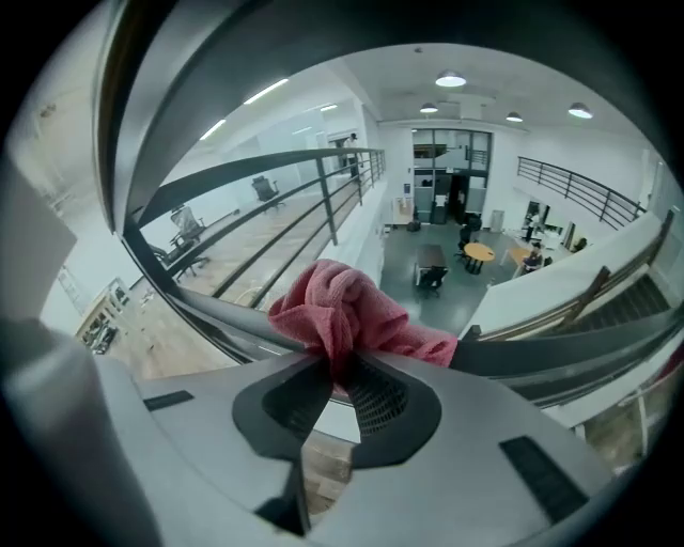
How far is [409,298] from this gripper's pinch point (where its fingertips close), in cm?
478.6

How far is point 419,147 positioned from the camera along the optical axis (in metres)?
5.555

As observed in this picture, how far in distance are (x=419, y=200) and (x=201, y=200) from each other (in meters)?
9.177

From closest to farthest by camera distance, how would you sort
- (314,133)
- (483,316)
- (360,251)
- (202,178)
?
(202,178), (360,251), (483,316), (314,133)

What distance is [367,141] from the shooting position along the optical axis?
343.4 centimetres

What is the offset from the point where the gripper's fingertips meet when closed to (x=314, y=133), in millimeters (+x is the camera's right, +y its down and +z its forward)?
(-745, -3778, 3475)

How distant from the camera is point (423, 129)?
5024 millimetres

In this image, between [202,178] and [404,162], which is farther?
[404,162]

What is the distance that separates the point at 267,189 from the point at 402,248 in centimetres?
530.9

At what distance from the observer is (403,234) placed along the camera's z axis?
7.171 metres

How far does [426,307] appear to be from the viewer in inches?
159.98

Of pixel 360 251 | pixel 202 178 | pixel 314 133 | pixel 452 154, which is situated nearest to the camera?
pixel 202 178

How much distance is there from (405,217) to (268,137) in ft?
21.314

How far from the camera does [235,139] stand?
4.052 metres

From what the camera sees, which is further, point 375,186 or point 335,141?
point 335,141

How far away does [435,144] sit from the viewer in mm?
5258

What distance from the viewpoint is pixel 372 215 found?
2.163m

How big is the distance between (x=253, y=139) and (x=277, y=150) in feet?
3.468

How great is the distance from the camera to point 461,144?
4859mm

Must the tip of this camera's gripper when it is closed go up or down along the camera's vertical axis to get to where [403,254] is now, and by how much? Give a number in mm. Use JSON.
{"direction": "up", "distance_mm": 631}

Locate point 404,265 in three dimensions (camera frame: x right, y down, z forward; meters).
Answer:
(2.216, -0.149, 5.537)

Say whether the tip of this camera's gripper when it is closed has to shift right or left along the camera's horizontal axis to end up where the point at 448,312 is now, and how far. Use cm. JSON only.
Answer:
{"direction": "right", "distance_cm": 283.3}

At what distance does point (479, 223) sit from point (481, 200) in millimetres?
1145

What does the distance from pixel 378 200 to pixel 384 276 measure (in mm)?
3102

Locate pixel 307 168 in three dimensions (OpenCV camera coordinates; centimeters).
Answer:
(-103.8, -300.4, 425.8)

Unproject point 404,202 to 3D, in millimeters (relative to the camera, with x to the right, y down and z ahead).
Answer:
(2870, -3111, 6870)

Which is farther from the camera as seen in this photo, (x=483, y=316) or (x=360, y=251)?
(x=483, y=316)
